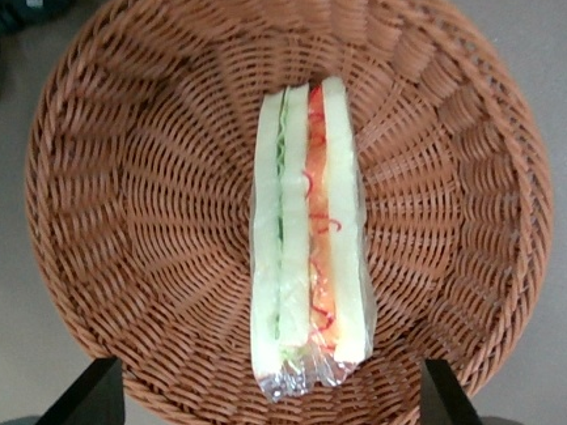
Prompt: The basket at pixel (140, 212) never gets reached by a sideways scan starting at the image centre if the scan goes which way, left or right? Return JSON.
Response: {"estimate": "right"}

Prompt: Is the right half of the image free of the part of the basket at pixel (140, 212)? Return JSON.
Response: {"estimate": "yes"}

